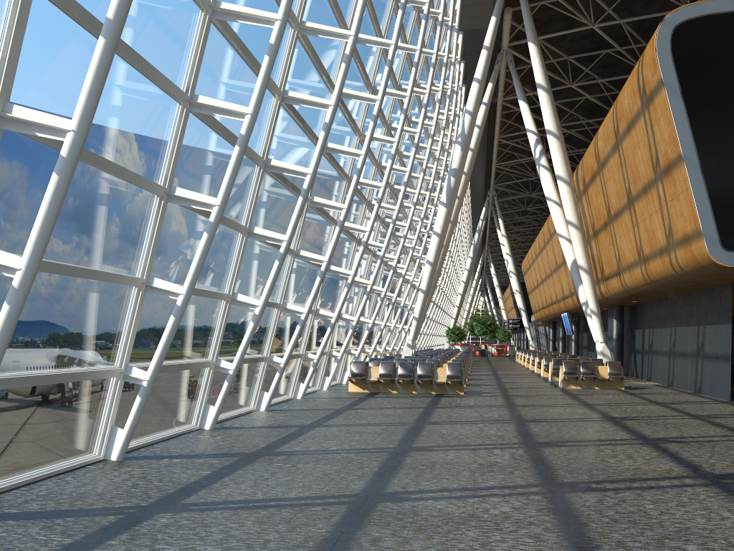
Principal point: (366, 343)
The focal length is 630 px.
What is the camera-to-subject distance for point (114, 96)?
631 cm

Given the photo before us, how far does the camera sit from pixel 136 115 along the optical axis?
22.1 ft

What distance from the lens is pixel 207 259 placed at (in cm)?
928

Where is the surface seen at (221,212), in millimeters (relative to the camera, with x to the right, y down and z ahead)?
(-1713, -1558, 7458)

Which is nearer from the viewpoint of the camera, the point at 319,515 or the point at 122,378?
the point at 319,515

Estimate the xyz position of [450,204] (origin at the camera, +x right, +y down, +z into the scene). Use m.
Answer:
(3.16, -5.30, 23.94)

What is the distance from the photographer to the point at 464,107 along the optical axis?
33601mm

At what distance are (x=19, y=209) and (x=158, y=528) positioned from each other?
3.00 m

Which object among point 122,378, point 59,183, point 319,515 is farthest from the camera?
point 122,378

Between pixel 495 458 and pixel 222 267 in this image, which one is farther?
pixel 222 267

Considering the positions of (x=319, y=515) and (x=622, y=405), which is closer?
(x=319, y=515)

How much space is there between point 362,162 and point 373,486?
7.94m

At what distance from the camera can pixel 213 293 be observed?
31.6 ft

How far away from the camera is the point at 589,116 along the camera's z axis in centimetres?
4541

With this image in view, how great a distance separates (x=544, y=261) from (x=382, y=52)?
24739mm

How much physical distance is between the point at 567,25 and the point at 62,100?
31902 millimetres

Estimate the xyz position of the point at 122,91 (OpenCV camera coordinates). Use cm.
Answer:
(-248, -256, 642)

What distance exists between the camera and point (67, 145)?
477 centimetres

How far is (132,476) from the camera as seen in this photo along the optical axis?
6.83 metres

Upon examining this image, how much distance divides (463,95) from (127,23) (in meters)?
27.2

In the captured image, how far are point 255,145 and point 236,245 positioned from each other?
1.59 metres

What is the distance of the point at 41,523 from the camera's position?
5.10 metres

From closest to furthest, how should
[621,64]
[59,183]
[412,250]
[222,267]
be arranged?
[59,183], [222,267], [412,250], [621,64]
